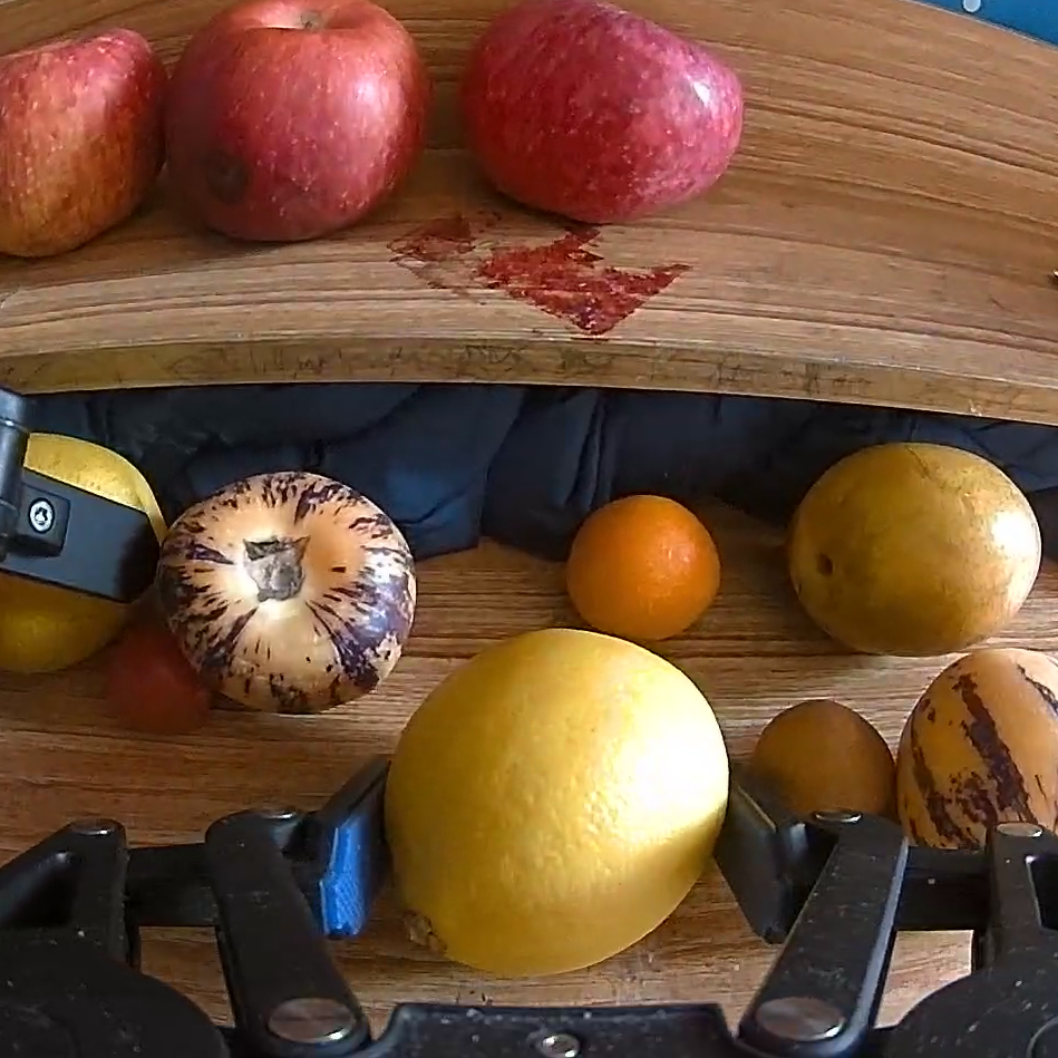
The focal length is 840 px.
The yellow fruit at <556, 784> has a width of 2.0 inches.
From the viewpoint of this photo, the green-yellow round fruit at <915, 547> is 6.6 inches away.
The estimated depth of the yellow fruit at <556, 784> from the camera is 4.2 inches.
